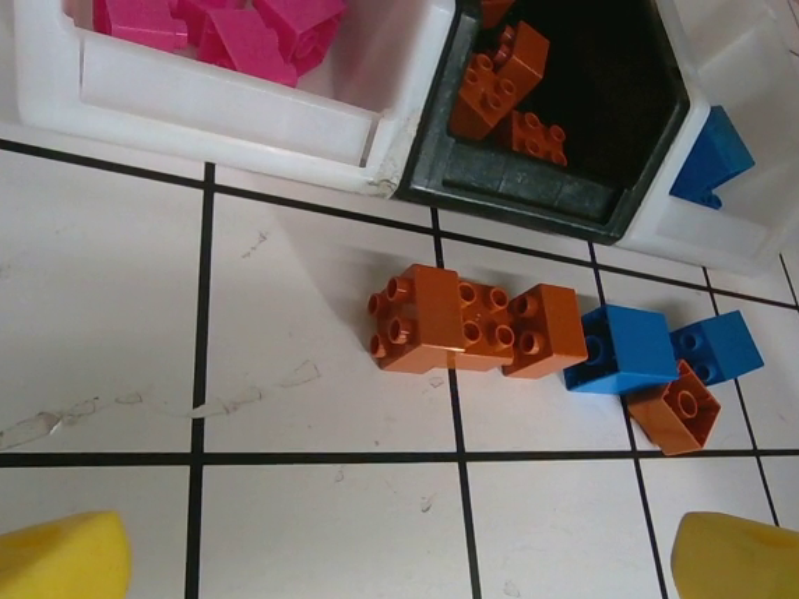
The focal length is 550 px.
### How far in front of the end effector tip, along its axis, is the orange lego at column 548, row 324?
(A) 0.06 m (B) 0.13 m (C) 0.09 m (D) 0.04 m
B

### How far must the end effector move forward until its tips are level with the black container at column 612, row 90?
(A) 0.52 m (B) 0.34 m (C) 0.14 m (D) 0.22 m
D

### Report fingertip-to-orange-brown brick at column 416, row 310 range.
(A) 0.07 m (B) 0.11 m (C) 0.17 m
B

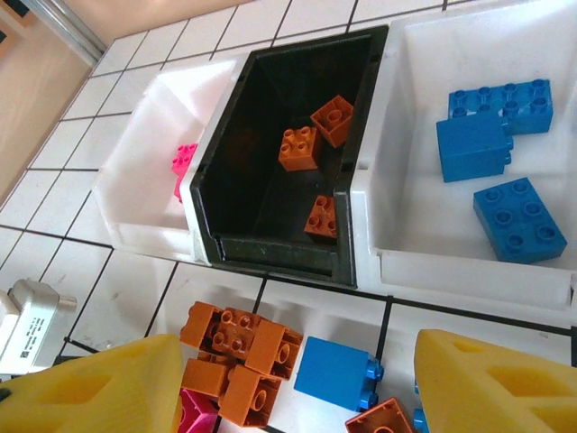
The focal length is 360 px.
### How far in front of the end effector tip, along its axis, is the black container at column 253, row 207?
(A) 0.21 m (B) 0.15 m
A

### How far must the end effector move forward until its tips are level with the orange-brown lego at column 301, row 144?
(A) 0.43 m (B) 0.07 m (C) 0.23 m (D) 0.13 m
C

### Report fingertip-to-blue lego at column 339, row 374 range.
(A) 0.45 m (B) 0.87 m (C) 0.24 m (D) 0.12 m
D

